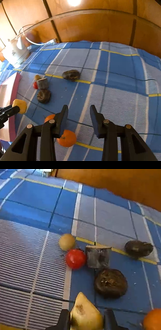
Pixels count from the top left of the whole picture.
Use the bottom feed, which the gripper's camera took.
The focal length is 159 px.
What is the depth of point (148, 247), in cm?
24.7
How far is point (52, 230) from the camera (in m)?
0.238
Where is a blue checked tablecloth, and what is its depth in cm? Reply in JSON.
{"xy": [41, 217], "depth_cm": 24.5}
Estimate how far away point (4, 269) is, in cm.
17.3
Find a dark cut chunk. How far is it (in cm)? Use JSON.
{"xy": [98, 256], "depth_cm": 20.0}
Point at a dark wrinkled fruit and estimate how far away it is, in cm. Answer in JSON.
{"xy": [110, 283], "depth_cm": 19.3}
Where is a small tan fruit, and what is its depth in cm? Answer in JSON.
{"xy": [67, 241], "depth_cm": 21.5}
